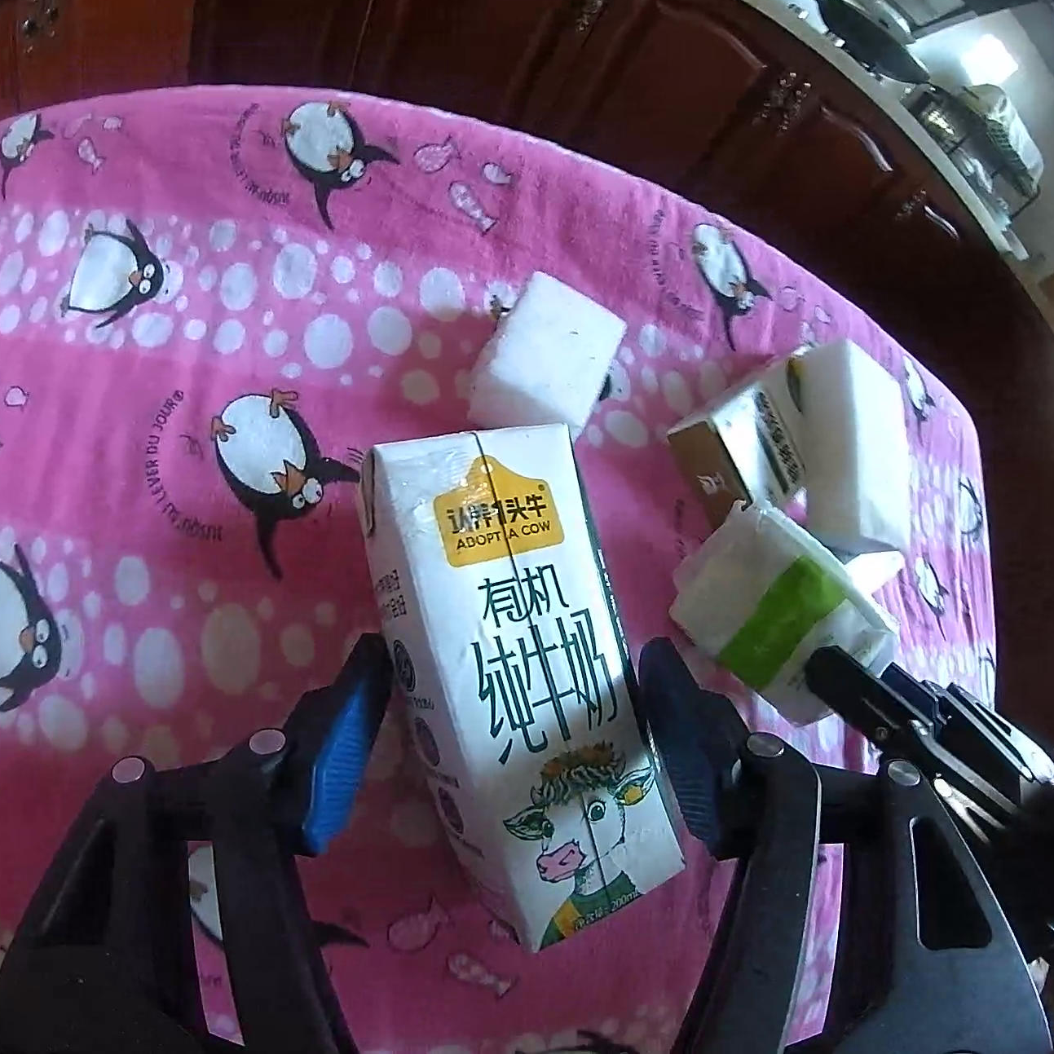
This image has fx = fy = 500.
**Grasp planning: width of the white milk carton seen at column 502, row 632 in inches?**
2 inches

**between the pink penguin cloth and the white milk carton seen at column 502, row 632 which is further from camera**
the pink penguin cloth

